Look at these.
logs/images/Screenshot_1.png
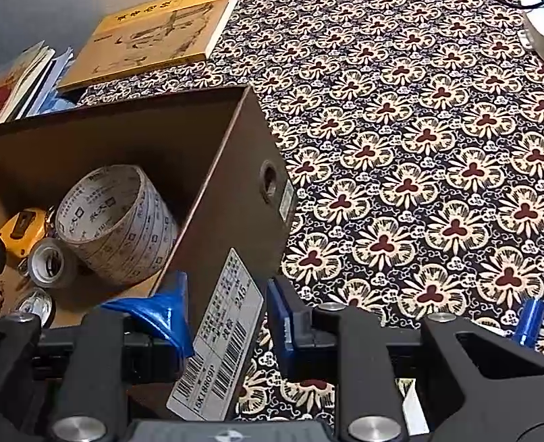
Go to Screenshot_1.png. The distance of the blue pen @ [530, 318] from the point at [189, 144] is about 26 cm.
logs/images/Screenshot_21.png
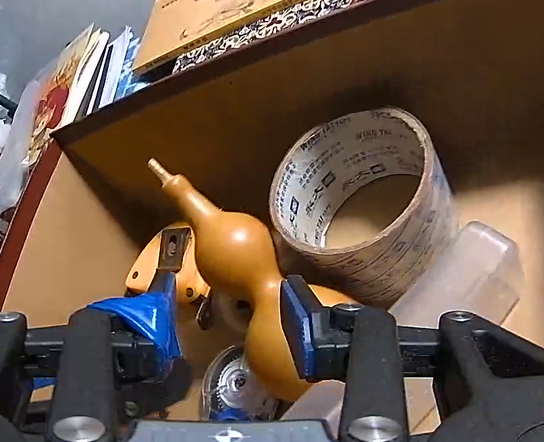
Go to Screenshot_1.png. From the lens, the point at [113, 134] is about 37 cm away.
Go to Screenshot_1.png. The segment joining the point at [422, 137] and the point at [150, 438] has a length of 35 cm.
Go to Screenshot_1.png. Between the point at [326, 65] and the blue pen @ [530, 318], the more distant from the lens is the point at [326, 65].
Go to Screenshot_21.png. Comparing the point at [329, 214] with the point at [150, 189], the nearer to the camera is the point at [329, 214].
